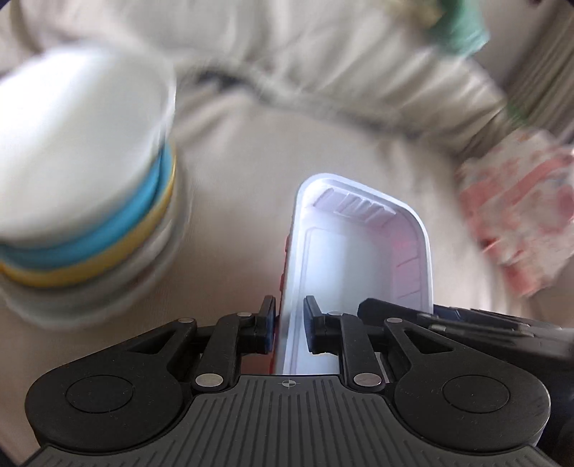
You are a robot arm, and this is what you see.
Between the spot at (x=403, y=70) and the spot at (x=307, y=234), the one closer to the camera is the spot at (x=307, y=234).
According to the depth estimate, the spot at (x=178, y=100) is 30.3 centimeters from the camera.
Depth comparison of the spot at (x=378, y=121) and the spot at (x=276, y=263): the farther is the spot at (x=378, y=121).
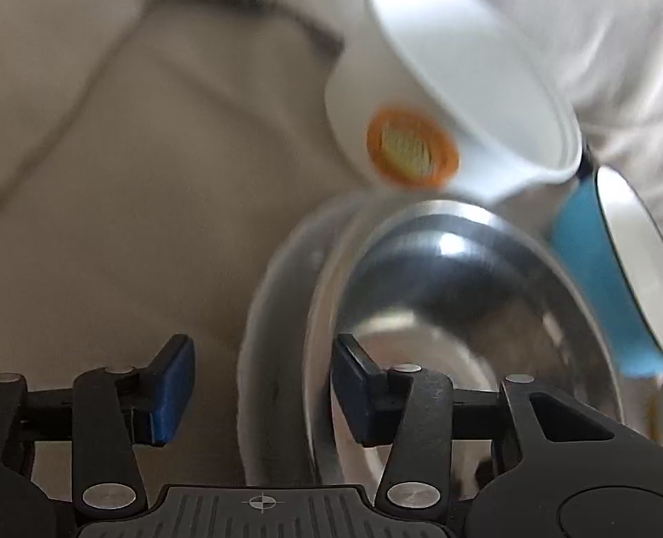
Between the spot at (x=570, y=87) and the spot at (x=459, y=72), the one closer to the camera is the spot at (x=459, y=72).
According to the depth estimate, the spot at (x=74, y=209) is 20.4 centimeters from the camera.
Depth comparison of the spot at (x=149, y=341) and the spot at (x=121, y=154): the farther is the spot at (x=121, y=154).
